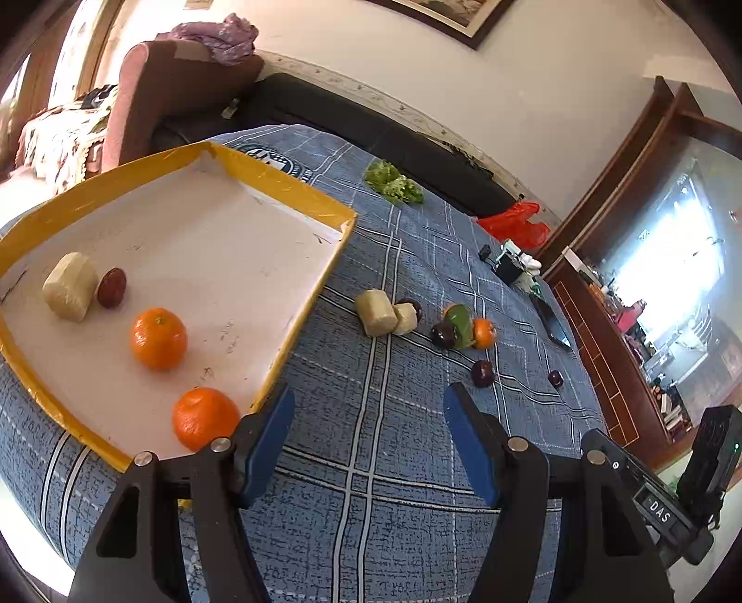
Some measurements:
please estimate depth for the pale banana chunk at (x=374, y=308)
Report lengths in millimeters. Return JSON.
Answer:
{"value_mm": 241}
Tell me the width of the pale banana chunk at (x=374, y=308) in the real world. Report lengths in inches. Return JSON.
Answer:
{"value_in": 1.1}
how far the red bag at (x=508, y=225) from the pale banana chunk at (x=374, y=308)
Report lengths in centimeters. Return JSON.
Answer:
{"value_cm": 122.3}
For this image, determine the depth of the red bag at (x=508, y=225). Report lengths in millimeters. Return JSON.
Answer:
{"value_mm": 1191}
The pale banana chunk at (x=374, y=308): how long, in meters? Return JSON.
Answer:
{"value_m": 0.041}
